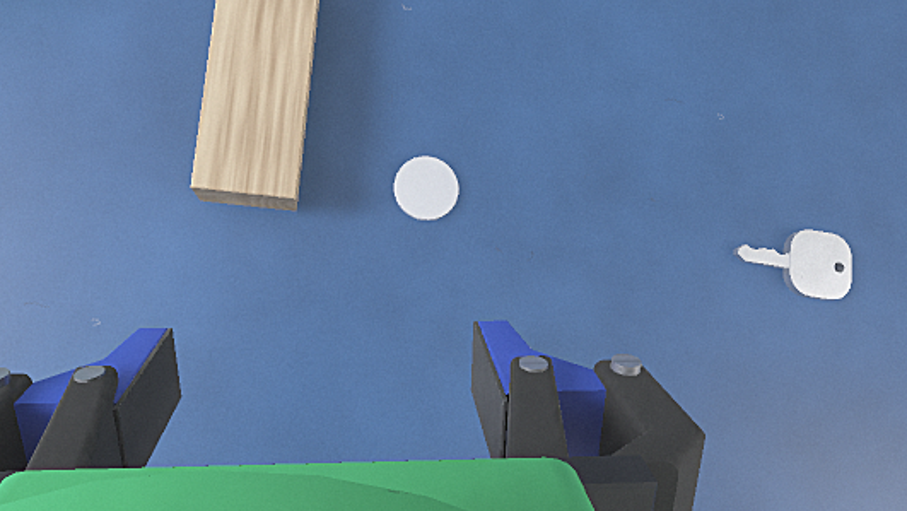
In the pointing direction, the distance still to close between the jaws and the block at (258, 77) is 9 cm.
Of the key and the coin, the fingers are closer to the coin.
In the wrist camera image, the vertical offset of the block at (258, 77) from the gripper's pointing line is 5 cm up.
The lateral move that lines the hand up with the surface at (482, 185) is 5 cm right.
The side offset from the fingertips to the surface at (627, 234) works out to 10 cm right.
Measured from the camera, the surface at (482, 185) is 22 cm away.
